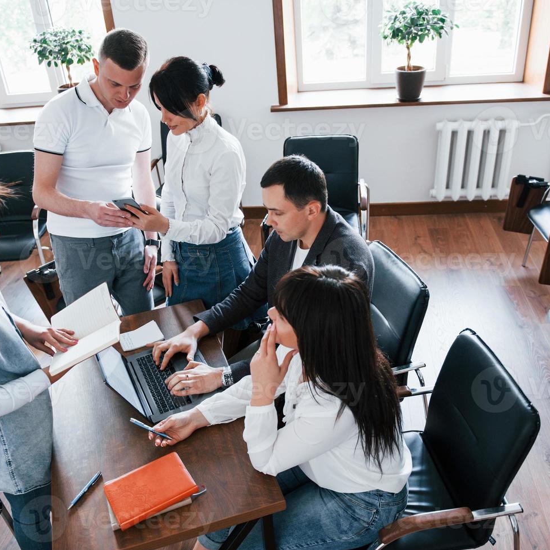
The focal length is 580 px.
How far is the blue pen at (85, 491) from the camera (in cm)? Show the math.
Opposite edges: (101, 472), (67, 509)
Actual span across the view ≈ 12.8 cm
Span in pixels = √((101 − 67)² + (509 − 472)²) = 50 px
Depth = focal length × actual span ÷ span in pixels = 580 × 12.8 ÷ 50 = 148.5 cm
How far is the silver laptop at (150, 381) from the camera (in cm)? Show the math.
Opposite edges: (112, 347), (156, 423)
Actual span across the view ≈ 28.2 cm
Span in pixels = √((156 − 112)² + (423 − 347)²) = 88 px
Depth = focal length × actual span ÷ span in pixels = 580 × 28.2 ÷ 88 = 185.9 cm
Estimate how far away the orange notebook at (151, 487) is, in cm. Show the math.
Opposite edges: (110, 520), (197, 485)
Actual span across the view ≈ 23.5 cm
Span in pixels = √((197 − 110)² + (520 − 485)²) = 94 px
Depth = focal length × actual span ÷ span in pixels = 580 × 23.5 ÷ 94 = 145.0 cm
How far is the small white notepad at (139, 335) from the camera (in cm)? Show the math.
Opposite edges: (120, 345), (160, 329)
Actual span across the view ≈ 15.3 cm
Span in pixels = √((160 − 120)² + (345 − 329)²) = 43 px
Depth = focal length × actual span ÷ span in pixels = 580 × 15.3 ÷ 43 = 206.4 cm
